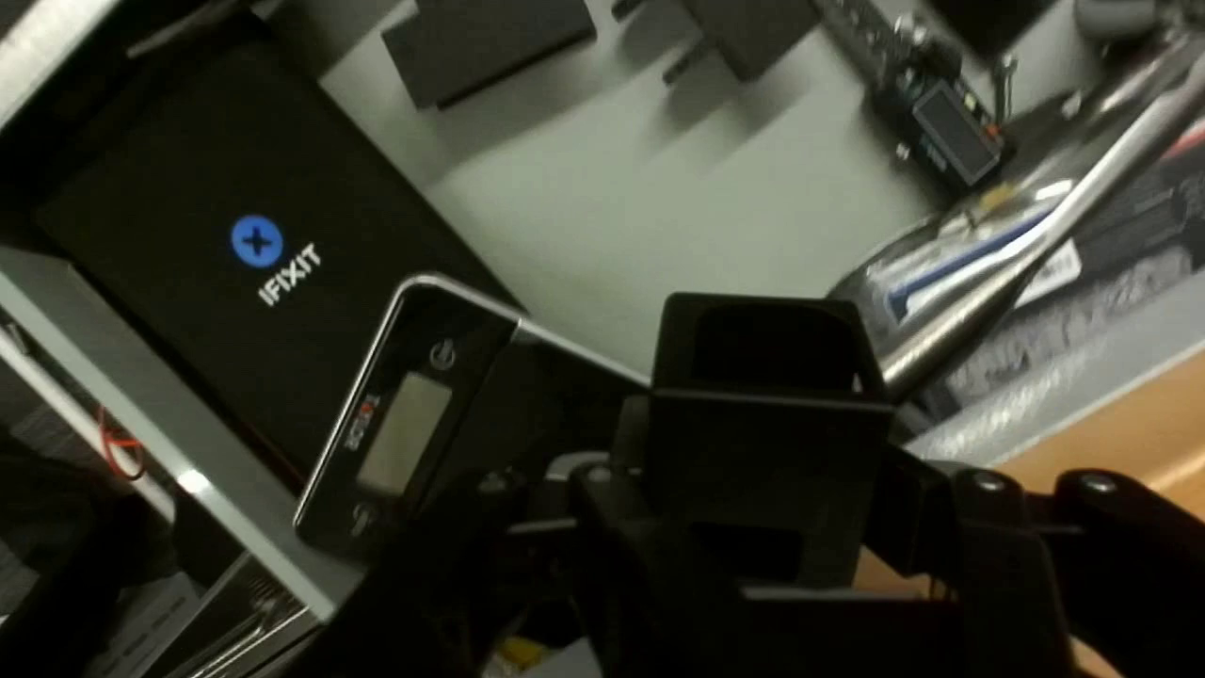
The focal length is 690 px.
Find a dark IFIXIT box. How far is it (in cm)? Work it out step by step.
Pixel: (274, 246)
Edge pixels: (154, 345), (369, 142)
Apparent span = √((369 − 154)² + (345 − 142)²) = 296 px
Actual span ≈ 13.9 cm
Distance from the camera = focal length × actual span / apparent span = 690 × 13.9 / 296 = 32.4 cm
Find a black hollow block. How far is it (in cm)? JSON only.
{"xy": [767, 452], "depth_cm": 13.1}
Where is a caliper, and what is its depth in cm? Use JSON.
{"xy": [951, 133], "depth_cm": 28.2}
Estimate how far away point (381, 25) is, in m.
0.297
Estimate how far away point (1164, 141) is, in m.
0.267
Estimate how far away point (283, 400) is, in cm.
32.0
